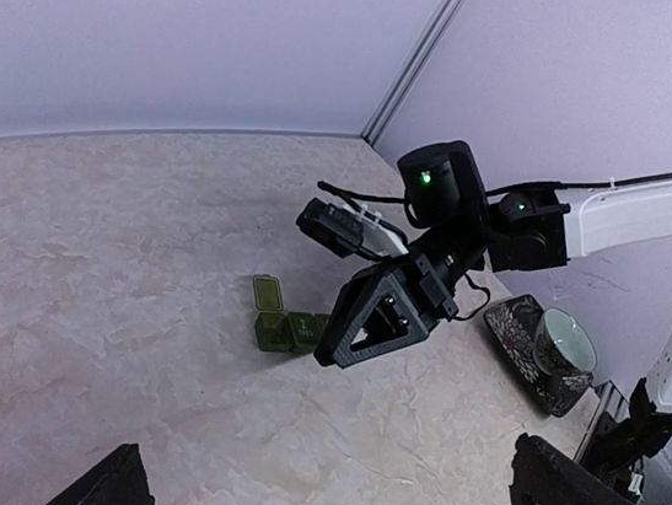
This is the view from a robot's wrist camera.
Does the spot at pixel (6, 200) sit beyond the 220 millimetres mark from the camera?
Yes.
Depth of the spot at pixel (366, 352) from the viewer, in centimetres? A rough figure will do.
Approximately 34 centimetres.
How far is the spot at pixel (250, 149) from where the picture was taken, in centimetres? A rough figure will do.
Approximately 67 centimetres.
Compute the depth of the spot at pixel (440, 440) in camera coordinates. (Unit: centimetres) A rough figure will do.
Approximately 42 centimetres.
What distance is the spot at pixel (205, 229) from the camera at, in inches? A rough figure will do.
Approximately 19 inches.
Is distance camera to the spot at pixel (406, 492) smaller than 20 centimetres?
No.
